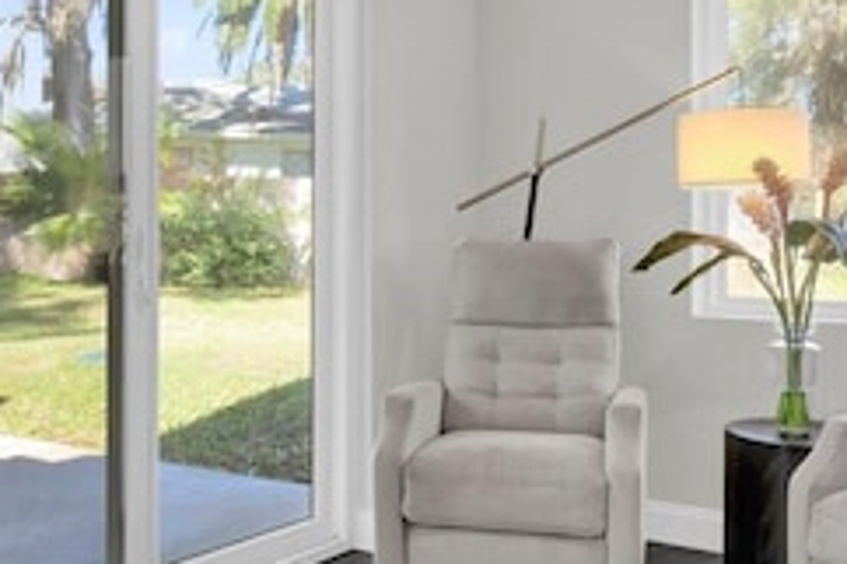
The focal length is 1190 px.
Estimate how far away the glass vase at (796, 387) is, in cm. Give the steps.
Edge pixels: (797, 338), (796, 438)
Physical span ~ 30.1 cm
Span in pixels = sqrt((797 - 796)**2 + (438 - 338)**2) = 100 px
Distance from the camera = focal length * physical span / span in pixels = 1190 * 30.1 / 100 = 358.2 cm
